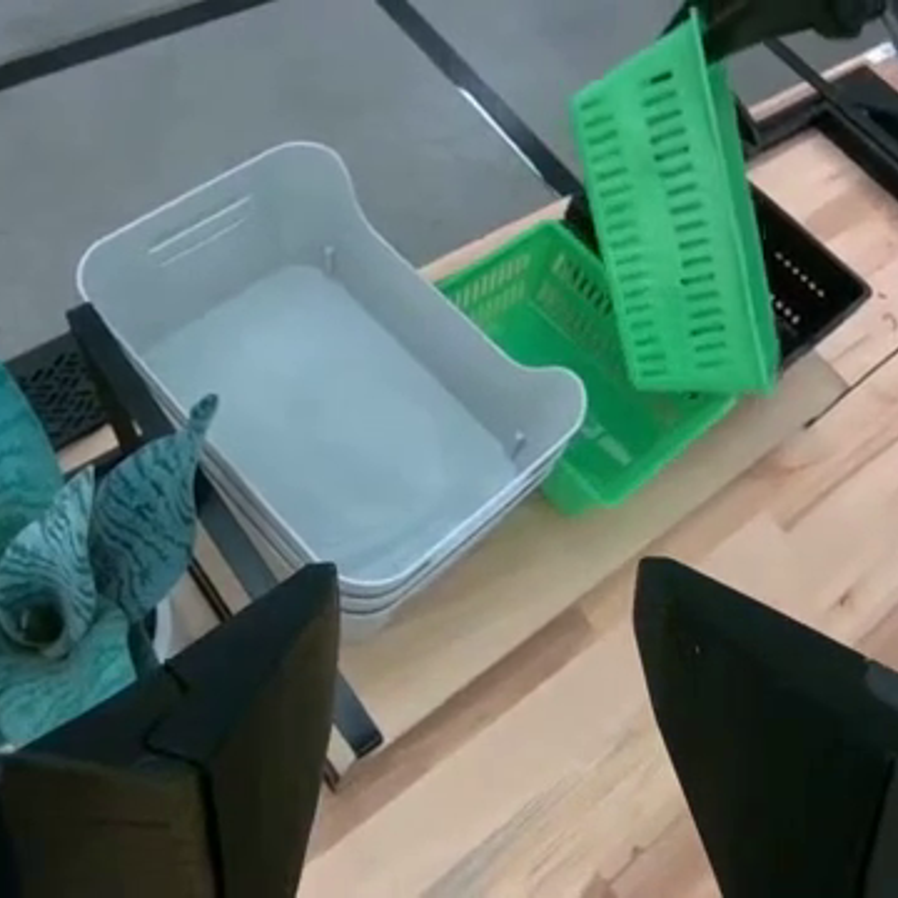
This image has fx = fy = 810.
will need to grip the green basket at 657,113, how wide is it
Report lengths in cm. Roughly is fine.
Answer:
I'd estimate 7 centimeters.
Please report the distance between the lens and the green basket at 657,113. Report lengths in cm. Roughly is fine.
Answer:
I'd say 35 centimeters.
I'd like the real length of the green basket at 657,113, please. Report lengths in cm. Roughly is fine.
Answer:
I'd say 15 centimeters.
